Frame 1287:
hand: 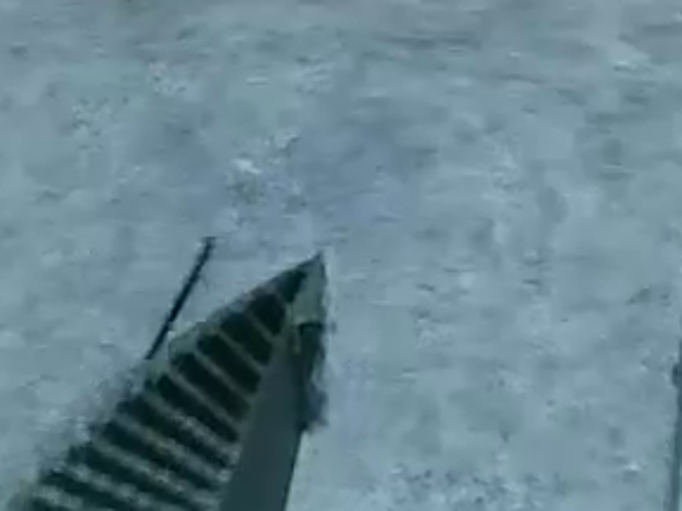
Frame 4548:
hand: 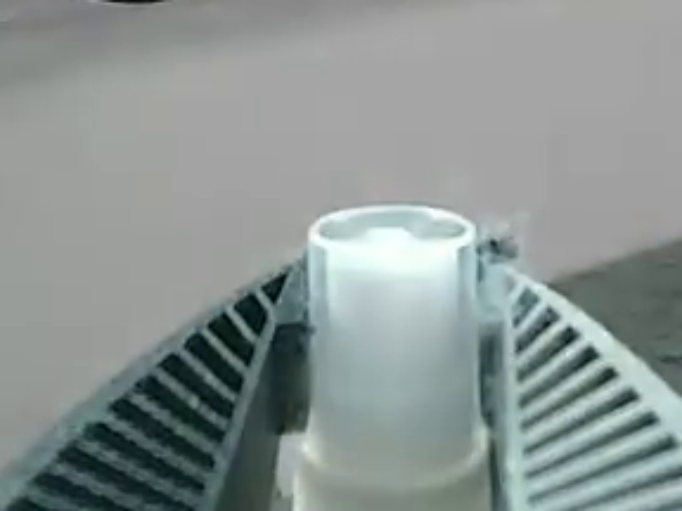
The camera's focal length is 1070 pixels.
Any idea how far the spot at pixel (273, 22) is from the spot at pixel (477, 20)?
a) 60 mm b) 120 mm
b

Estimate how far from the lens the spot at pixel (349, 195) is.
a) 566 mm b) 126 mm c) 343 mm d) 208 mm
a

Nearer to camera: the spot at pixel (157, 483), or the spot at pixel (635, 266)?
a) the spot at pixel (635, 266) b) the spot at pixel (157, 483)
b

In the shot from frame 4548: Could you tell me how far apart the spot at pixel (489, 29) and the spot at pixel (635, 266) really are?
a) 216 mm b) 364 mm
a

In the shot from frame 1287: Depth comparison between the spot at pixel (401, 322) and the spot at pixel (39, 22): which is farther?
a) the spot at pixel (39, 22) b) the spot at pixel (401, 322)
a

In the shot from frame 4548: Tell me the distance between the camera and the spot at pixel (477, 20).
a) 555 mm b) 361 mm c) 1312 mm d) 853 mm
a

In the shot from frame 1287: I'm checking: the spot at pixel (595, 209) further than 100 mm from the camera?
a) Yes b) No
a

